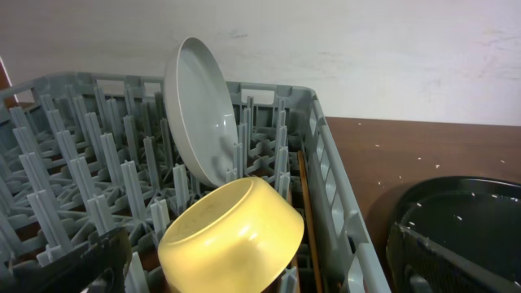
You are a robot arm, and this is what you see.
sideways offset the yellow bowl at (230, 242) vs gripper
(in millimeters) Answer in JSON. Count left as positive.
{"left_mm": 19}
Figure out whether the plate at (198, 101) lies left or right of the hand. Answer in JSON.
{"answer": "left"}
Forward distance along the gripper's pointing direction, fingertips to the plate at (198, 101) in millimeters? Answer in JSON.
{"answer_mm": 260}
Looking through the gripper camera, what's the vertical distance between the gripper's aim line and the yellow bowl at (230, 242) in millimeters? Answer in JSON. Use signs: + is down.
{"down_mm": 57}
